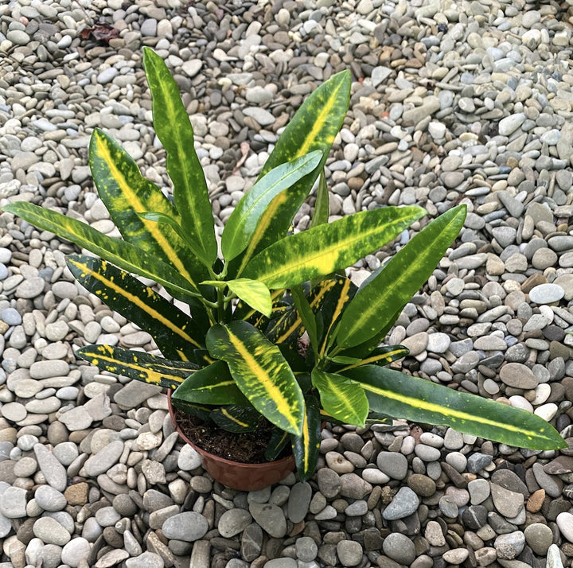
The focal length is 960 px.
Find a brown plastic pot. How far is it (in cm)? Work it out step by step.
Position in the image: (237, 468)
Edge pixels: (172, 421), (277, 481)
Size in pixels = √((277 − 172)² + (481 − 421)²) = 121 px
Real size ≈ 11.7 cm
Distance = focal length × real size / size in pixels = 960 × 11.7 / 121 = 92.8 cm
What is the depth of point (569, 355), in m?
1.075
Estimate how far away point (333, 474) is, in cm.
99.3
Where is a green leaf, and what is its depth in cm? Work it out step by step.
Position in the image: (453, 408)
Edge pixels: (344, 375), (566, 445)
Size in pixels = √((566 − 344)² + (445 − 375)²) = 233 px
Real size ≈ 18.5 cm
Distance = focal length × real size / size in pixels = 960 × 18.5 / 233 = 76.2 cm
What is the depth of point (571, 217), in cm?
120.8
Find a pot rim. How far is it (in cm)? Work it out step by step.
Position in the image: (213, 456)
Edge pixels: (172, 421), (291, 459)
Size in pixels = √((291 − 172)² + (459 − 421)²) = 125 px
Real size ≈ 11.6 cm
Distance = focal length × real size / size in pixels = 960 × 11.6 / 125 = 89.1 cm
